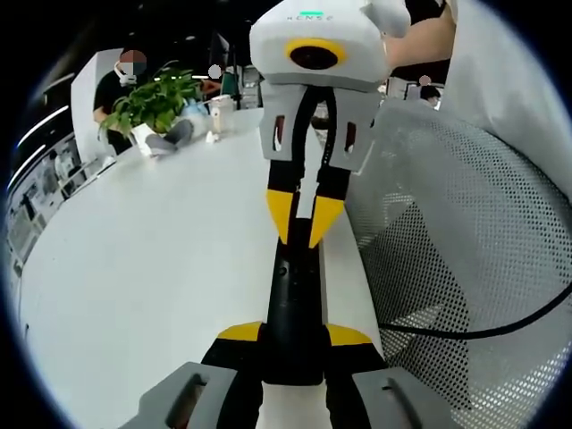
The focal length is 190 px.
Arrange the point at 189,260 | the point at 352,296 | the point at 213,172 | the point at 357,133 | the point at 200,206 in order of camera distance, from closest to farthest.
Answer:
the point at 357,133
the point at 352,296
the point at 189,260
the point at 200,206
the point at 213,172

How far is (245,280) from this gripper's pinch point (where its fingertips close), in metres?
0.049

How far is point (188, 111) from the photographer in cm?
46.8

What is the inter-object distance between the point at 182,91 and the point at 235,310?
0.654 m

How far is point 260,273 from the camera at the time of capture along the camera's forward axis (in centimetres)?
15.6

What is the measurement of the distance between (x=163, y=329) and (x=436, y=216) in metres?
0.265

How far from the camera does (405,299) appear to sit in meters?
0.151

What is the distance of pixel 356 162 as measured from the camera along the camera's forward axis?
0.379 feet

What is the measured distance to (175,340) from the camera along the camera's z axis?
0.104m

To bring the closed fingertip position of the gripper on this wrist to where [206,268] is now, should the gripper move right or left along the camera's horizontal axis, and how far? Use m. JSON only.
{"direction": "left", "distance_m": 0.079}

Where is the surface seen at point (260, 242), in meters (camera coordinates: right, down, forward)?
(-0.035, 0.012, 0.184)

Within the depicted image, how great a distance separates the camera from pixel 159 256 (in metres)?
0.165

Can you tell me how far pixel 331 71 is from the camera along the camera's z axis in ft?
0.250

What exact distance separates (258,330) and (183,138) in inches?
24.14

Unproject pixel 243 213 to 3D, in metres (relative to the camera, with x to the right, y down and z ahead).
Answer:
(-0.062, -0.021, 0.218)

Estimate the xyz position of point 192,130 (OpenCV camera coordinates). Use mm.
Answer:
(-344, -334, 497)

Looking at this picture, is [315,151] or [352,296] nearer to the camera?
[352,296]

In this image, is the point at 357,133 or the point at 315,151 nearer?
the point at 357,133

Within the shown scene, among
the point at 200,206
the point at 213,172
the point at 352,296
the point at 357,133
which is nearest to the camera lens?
the point at 357,133

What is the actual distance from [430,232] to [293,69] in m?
0.178

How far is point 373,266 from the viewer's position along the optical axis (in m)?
0.199

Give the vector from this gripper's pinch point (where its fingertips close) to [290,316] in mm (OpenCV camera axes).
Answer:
(0, 3, -16)

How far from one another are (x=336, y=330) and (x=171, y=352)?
121mm

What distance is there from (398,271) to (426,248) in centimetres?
3.9

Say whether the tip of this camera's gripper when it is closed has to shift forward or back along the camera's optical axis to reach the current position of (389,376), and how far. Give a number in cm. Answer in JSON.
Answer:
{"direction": "back", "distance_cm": 7.7}

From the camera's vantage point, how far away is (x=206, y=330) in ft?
0.378
